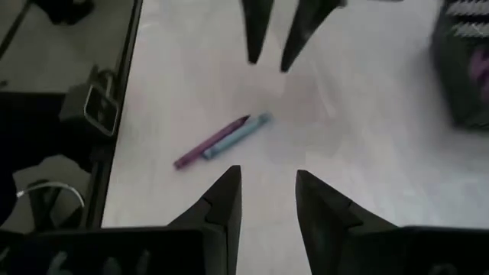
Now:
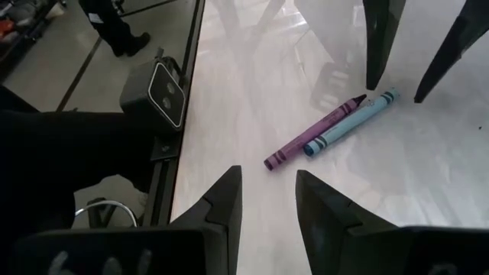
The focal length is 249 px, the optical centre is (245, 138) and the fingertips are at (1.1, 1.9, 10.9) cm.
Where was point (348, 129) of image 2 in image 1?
[233, 141]
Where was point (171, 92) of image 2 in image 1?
[104, 107]
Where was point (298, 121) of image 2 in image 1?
[202, 131]
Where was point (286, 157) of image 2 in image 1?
[190, 160]
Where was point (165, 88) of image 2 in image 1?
[99, 104]
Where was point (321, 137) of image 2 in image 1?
[214, 146]
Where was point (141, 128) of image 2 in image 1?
[80, 136]
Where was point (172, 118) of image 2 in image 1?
[106, 127]
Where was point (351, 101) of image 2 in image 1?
[239, 119]
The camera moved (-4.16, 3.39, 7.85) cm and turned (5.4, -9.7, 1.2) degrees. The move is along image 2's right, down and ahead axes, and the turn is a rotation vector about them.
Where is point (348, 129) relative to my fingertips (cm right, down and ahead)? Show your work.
Same point in image 1: (233, 141)
Lens distortion: small
Without the rotation = (233, 141) rotated by (-5.4, 9.7, -1.2) degrees = (276, 165)
Disparity in x = 276 - 348 = -72 px
Pixels from centre = 276 - 245 = 31 px
Depth = (focal length × move right - pixels from centre × move ahead) / disparity = (249 × (-4.16) - 31 × 7.85) / (-72) = (-1035.84 - 243.35) / (-72) = -1279.19 / (-72) = 17.8 cm
Right of the camera = (x - centre x) × depth / focal length = (348 - 245) × 17.8 / 249 = 7.4 cm
Down from the camera = (y - centre y) × depth / focal length = (129 - 138) × 17.8 / 249 = -0.6 cm
Offset = (right, down, depth) - fingertips = (7.4, -0.6, 17.8) - (1.1, 1.9, 10.9) = (6.3, -2.5, 6.9) cm
Would closing now pinch that exact spot? no
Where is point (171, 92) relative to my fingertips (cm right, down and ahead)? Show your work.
Same point in image 1: (104, 107)
Lens distortion: small
Without the rotation = (104, 107) rotated by (-5.4, 9.7, -1.2) degrees = (156, 134)
Disparity in y = 134 - 92 = 42 px
Pixels from centre = 134 - 138 = -4 px
Depth = (focal length × move down - pixels from centre × move ahead) / disparity = (249 × 3.39 - (-4) × 7.85) / 42 = (844.11 - (-31.4)) / 42 = 875.51 / 42 = 20.8 cm
Right of the camera = (x - centre x) × depth / focal length = (171 - 245) × 20.8 / 249 = -6.2 cm
Down from the camera = (y - centre y) × depth / focal length = (92 - 138) × 20.8 / 249 = -3.8 cm
Offset = (right, down, depth) - fingertips = (-6.2, -3.8, 20.8) - (1.1, 1.9, 10.9) = (-7.3, -5.7, 9.9) cm
Would closing now pinch that exact spot? no
